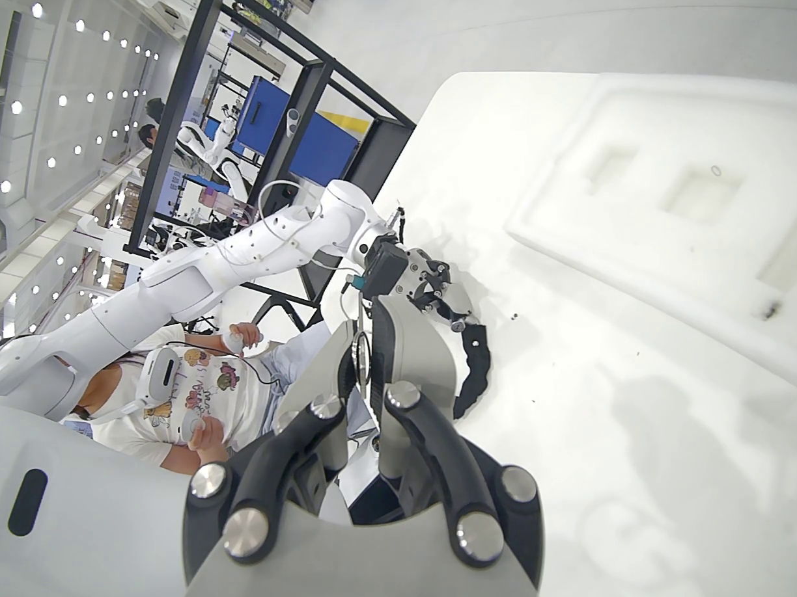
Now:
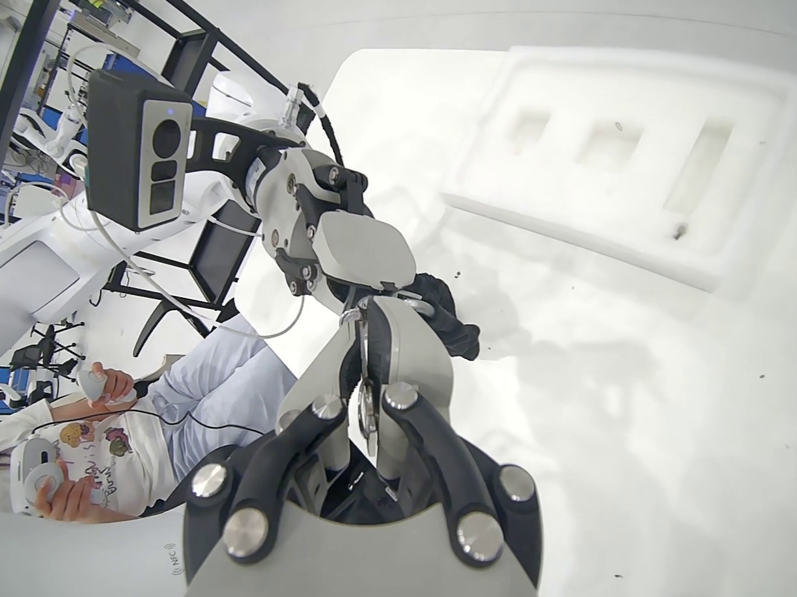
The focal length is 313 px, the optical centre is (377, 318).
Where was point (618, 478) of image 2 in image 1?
[644, 576]
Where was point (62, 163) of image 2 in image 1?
[216, 169]
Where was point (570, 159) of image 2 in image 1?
[652, 205]
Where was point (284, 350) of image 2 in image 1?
hidden
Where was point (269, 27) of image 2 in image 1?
[395, 40]
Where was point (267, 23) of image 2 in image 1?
[393, 36]
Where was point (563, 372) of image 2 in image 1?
[608, 444]
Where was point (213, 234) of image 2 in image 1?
hidden
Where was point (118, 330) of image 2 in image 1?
[245, 308]
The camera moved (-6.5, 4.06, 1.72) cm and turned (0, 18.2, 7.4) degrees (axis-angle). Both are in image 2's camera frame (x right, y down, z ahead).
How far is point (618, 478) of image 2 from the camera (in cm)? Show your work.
Same point in image 1: (644, 576)
Lens distortion: too large to triangulate
Depth ≈ 29.0 cm
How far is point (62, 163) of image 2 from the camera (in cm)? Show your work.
Same point in image 1: (216, 169)
Lens distortion: too large to triangulate
Depth ≈ 194.2 cm
